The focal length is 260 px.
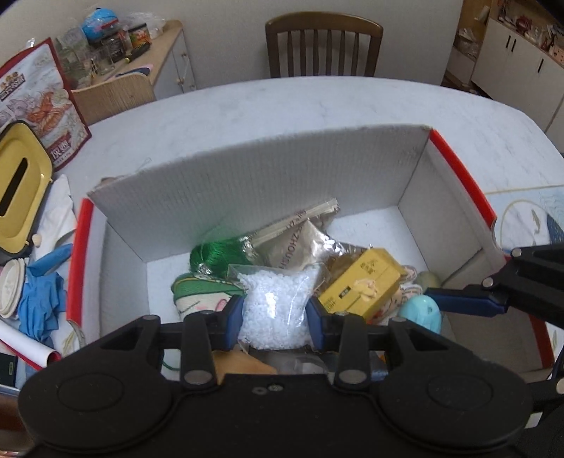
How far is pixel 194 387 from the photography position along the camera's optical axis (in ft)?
0.181

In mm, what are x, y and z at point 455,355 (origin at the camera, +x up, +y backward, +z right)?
(-35, -61, 54)

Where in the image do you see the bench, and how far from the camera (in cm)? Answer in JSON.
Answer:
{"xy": [317, 105], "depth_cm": 36.1}

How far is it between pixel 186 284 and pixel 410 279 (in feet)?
0.556

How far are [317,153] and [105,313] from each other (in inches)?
7.24

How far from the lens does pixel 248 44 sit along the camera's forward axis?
81.3 centimetres

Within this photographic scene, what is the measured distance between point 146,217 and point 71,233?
0.176 m

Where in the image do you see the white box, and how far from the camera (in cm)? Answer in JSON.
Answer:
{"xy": [268, 183], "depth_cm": 19.4}

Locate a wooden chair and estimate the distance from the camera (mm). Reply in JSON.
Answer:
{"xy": [324, 22], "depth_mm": 685}

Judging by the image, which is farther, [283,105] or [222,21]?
[222,21]

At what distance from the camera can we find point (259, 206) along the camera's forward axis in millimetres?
214

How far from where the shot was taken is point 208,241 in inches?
9.08

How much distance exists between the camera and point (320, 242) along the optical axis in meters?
0.192

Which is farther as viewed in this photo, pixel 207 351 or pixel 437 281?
pixel 437 281

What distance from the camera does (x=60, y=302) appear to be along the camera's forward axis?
208mm

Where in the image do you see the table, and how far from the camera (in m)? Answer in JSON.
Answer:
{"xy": [282, 116], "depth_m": 0.347}

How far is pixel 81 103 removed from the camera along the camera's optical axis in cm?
35.0

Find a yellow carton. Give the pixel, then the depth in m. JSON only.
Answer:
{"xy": [363, 287], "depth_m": 0.163}

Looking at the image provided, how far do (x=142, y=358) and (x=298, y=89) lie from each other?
0.440m

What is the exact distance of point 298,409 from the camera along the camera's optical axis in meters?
0.050

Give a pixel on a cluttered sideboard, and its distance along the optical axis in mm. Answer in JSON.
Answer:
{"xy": [155, 67], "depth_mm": 448}

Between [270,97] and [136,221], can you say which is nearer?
[136,221]

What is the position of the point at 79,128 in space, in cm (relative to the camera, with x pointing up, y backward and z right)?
(19.5, -32.8, -34.3)
